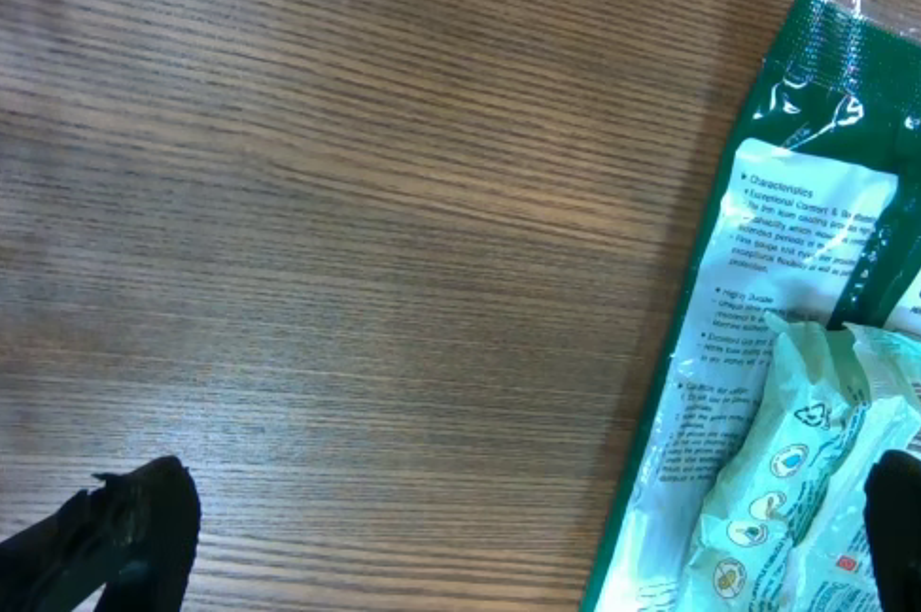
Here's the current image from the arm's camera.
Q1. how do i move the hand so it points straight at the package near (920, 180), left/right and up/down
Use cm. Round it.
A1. 11 cm to the right, 2 cm up

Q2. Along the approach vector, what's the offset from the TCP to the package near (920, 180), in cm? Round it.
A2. 11 cm

